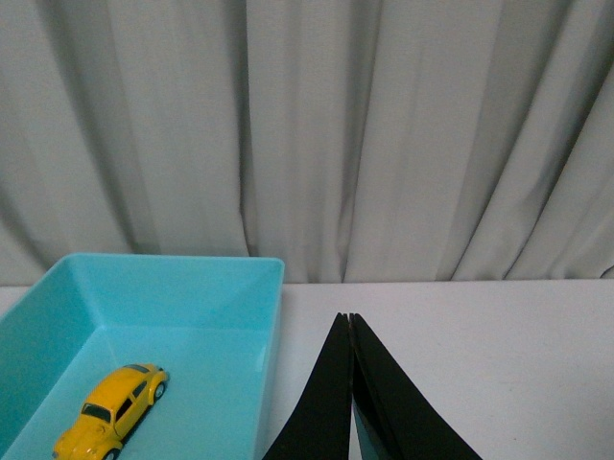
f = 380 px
distance the beetle at x=111, y=424 and the curtain at x=307, y=134
Give it in inches. Roughly is fine. Reply in plain English.
=> ~13 inches
What distance is the box at x=273, y=317 from the camera at, in inches? Roughly is fine. Reply in plain English.
=> It's 13 inches away.
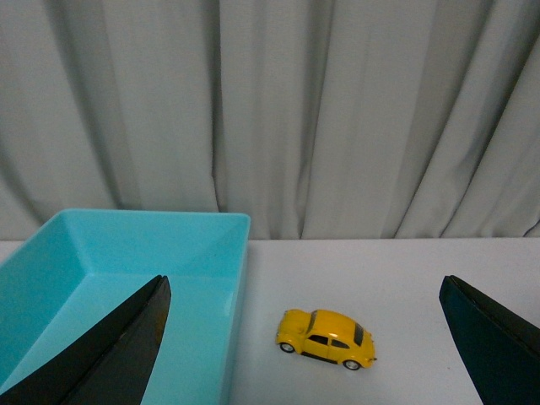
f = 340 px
distance the yellow beetle toy at x=326, y=337 and the surface at x=201, y=294
Give it in inches. Roughly is fine. Reply in plain English.
=> ~7 inches
What distance is the yellow beetle toy at x=326, y=337 from the camera at, in inches? Roughly is fine. Reply in plain English.
=> It's 13 inches away.
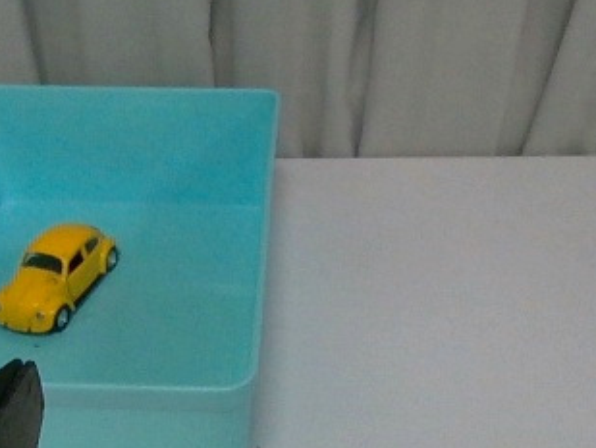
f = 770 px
distance the surface at x=458, y=400 and the yellow beetle toy at x=54, y=277
Give it in inches. Roughly is fine. Reply in plain English.
=> ~10 inches
What distance is the surface at x=444, y=170 from the camera at, in inches? Roughly is fine. Reply in plain English.
=> It's 28 inches away.
